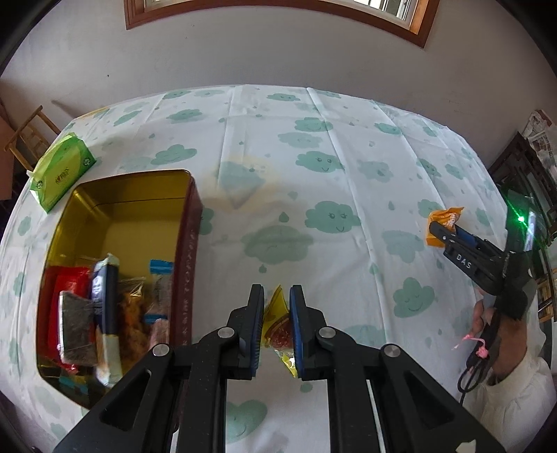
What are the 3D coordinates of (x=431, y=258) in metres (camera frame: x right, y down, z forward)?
(0.200, 0.029, 0.227)

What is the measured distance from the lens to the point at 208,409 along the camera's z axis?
40 millimetres

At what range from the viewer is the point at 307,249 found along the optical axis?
8.55 inches

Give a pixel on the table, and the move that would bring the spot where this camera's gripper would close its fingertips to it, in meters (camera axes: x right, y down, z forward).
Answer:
(313, 139), offset (0.056, -0.187, 0.178)

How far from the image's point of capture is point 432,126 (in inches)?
17.21

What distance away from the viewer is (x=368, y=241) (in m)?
0.229

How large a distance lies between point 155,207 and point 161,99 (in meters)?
0.333

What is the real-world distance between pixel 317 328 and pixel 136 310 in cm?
16.3

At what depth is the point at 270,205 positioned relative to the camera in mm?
239

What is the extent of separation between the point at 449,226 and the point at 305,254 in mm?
205

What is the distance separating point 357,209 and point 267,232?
0.376ft

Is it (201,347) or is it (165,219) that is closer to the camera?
(201,347)

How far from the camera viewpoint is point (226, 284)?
0.192m

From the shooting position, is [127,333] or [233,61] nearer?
[127,333]

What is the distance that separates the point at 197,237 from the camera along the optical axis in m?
0.206

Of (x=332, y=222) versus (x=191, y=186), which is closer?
(x=191, y=186)

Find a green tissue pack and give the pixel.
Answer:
(60, 167)

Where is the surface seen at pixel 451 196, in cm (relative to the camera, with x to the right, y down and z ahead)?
(32.0, -7.4, 29.4)

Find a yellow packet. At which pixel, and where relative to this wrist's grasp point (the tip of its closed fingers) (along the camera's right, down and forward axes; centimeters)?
(276, 328), offset (0.0, 1.4, -2.3)

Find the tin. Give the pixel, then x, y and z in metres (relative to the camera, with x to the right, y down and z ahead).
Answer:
(122, 223), at (-0.187, -0.016, 0.209)

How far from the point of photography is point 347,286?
0.662 ft
